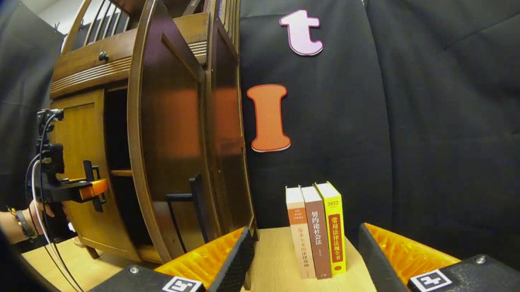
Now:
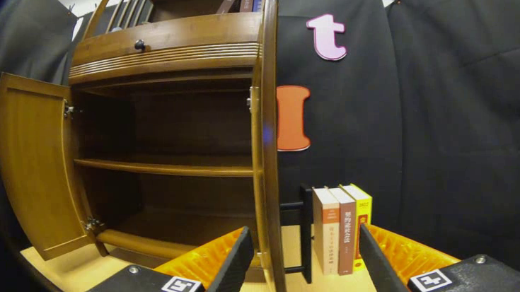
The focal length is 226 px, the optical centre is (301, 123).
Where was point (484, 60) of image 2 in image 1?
[466, 39]
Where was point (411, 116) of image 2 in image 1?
[396, 107]
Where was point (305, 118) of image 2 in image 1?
[284, 116]
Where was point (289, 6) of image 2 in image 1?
[261, 5]
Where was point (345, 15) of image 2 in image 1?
[320, 9]
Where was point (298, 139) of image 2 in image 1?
[278, 139]
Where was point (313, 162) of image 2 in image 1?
[295, 162]
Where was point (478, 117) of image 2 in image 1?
[466, 101]
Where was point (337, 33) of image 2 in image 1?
[311, 28]
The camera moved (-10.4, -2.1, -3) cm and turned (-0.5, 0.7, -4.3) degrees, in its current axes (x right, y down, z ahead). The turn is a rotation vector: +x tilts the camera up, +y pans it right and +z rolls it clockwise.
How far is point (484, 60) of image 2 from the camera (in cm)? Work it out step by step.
In image 1: (466, 39)
Lens distortion: too large to triangulate
Depth by eye ≈ 61.5 cm
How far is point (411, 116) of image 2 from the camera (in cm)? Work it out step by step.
In image 1: (396, 107)
Lens distortion: too large to triangulate
Depth by eye ≈ 103.0 cm
